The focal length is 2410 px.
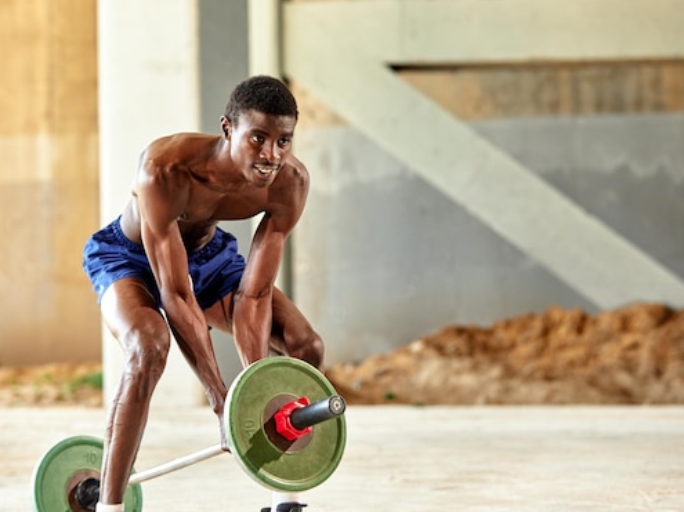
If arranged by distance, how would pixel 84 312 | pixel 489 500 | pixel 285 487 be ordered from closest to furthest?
pixel 285 487 < pixel 489 500 < pixel 84 312

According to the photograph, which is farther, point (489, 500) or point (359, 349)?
point (359, 349)

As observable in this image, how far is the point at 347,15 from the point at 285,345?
15.6m

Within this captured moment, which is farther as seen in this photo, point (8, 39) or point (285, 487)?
point (8, 39)

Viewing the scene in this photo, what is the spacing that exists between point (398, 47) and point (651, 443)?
944 centimetres

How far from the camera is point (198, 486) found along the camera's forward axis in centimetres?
1228

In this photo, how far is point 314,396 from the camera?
790cm

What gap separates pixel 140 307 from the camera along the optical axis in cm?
820

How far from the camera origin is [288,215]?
854 cm

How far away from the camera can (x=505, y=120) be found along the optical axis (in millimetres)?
24318

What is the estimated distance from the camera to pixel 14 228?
90.7ft

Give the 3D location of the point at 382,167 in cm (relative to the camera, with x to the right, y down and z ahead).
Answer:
(41, -90, 2449)

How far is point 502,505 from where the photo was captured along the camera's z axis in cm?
1053

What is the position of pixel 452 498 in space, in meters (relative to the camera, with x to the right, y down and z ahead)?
(0.50, 1.11, 11.02)

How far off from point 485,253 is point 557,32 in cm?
234

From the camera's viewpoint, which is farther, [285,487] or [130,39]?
[130,39]

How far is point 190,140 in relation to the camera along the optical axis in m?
8.40

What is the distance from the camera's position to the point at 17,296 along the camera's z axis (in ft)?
90.6

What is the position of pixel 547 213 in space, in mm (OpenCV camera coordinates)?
(2029, -422, 23795)

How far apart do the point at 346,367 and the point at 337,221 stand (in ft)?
5.24

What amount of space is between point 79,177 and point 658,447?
546 inches

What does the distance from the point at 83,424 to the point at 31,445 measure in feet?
8.26

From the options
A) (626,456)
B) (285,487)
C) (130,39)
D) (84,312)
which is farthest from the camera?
(84,312)
